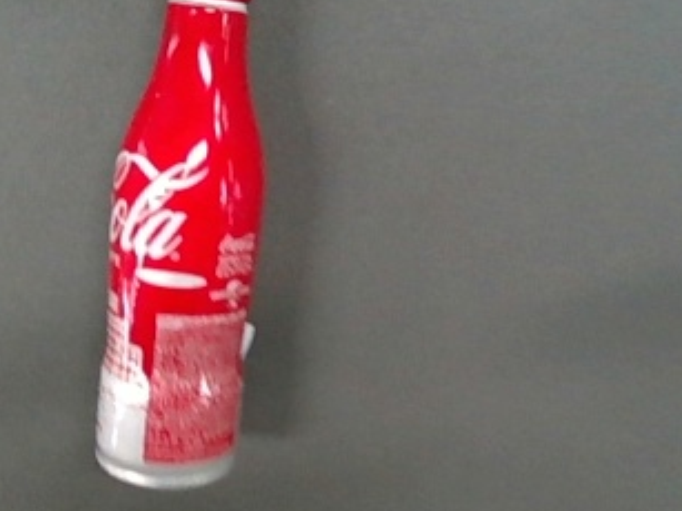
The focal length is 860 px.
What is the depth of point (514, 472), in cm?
35.2
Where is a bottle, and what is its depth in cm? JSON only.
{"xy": [187, 194], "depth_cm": 28.0}
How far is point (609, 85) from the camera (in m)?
0.32
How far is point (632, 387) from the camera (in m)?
0.34
